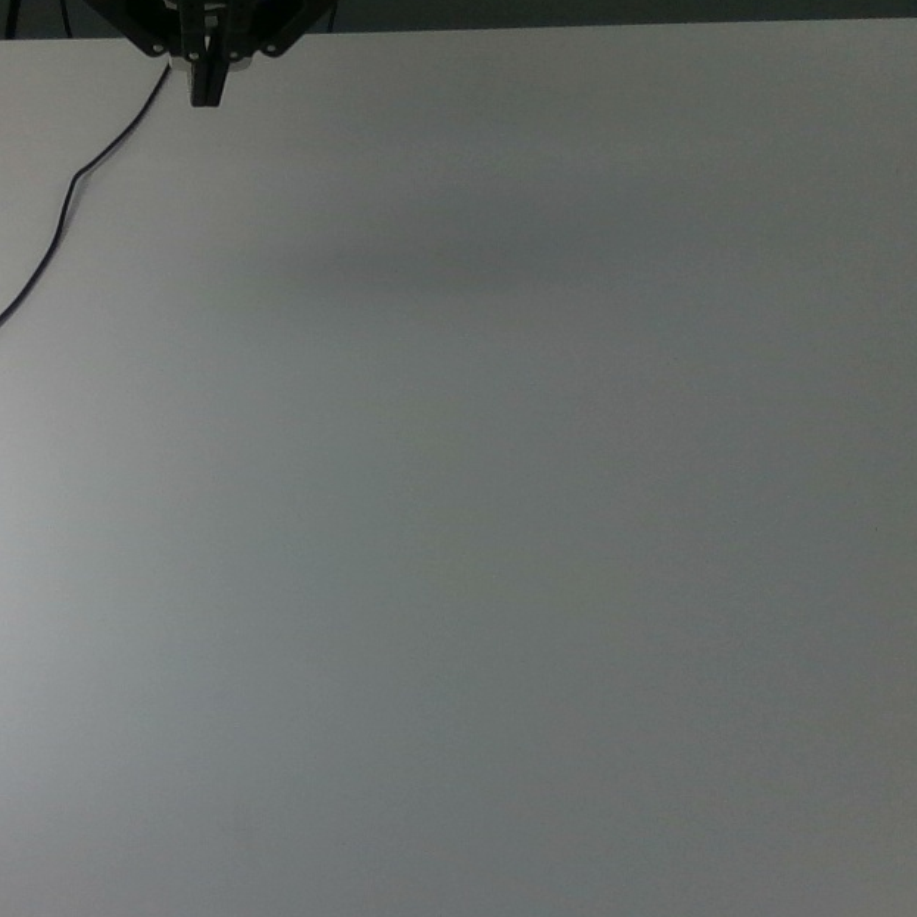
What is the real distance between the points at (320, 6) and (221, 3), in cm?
4.7
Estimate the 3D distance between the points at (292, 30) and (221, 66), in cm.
4.3
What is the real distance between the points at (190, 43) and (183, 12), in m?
0.028
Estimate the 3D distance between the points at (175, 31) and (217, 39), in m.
0.022
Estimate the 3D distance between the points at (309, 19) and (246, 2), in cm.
3.8
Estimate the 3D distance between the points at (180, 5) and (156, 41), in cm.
3.2
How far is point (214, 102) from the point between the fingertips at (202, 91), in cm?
1.3
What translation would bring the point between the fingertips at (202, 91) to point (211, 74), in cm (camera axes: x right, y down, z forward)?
0.6, -0.4, -1.6
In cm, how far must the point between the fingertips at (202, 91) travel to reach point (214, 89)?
2.0
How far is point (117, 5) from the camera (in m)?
0.611
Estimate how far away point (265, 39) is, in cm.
64.5
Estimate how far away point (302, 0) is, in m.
0.627
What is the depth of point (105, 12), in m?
0.614
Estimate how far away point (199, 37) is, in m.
0.638
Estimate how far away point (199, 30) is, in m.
0.626
